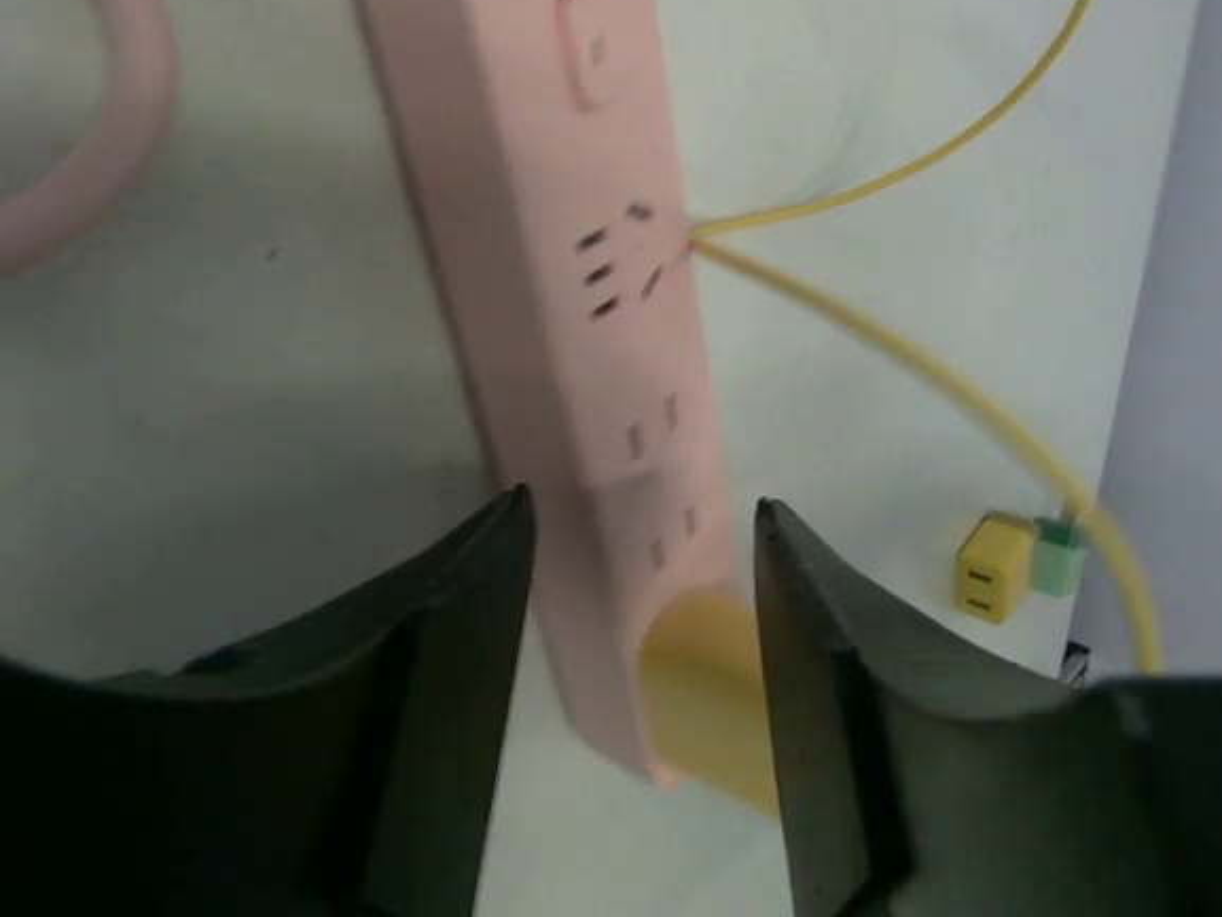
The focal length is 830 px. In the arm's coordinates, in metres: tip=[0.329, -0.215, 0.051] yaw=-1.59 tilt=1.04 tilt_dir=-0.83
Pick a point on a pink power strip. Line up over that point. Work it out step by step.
Pink power strip: at (511, 15)
Spot straight below the gripper: (584, 494)
Offset right in the image ≈ -0.020 m
Offset up in the image ≈ 0.080 m
Image right, in the arm's axes = (cos(yaw), sin(yaw)) = (cos(-1.59), sin(-1.59)) = (-0.019, -1.000)
Image up, in the arm's axes = (-sin(yaw), cos(yaw)) = (1.000, -0.019)
Move = offset right · image right + offset up · image up = -0.020 · (-0.019, -1.000) + 0.080 · (1.000, -0.019) = (0.080, 0.018) m
New position = tip + move = (0.329, -0.215) + (0.080, 0.018) = (0.409, -0.197) m
Distance to move = √(0.080² + 0.018²) = 0.082 m
Already lined up (within 0.02 m)? 0.082 ≥ 0.02, so no
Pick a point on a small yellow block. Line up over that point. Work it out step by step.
Small yellow block: at (996, 555)
Spot straight below the gripper: (584, 494)
Offset right in the image ≈ 0.292 m
Offset up in the image ≈ -0.114 m
Image right, in the arm's axes = (cos(yaw), sin(yaw)) = (cos(-1.59), sin(-1.59)) = (-0.019, -1.000)
Image up, in the arm's axes = (-sin(yaw), cos(yaw)) = (1.000, -0.019)
Move = offset right · image right + offset up · image up = 0.292 · (-0.019, -1.000) + (-0.114) · (1.000, -0.019) = (-0.120, -0.290) m
New position = tip + move = (0.329, -0.215) + (-0.120, -0.290) = (0.209, -0.505) m
Distance to move = √((-0.120)² + (-0.290)²) = 0.314 m
Already lined up (within 0.02 m)? 0.314 ≥ 0.02, so no
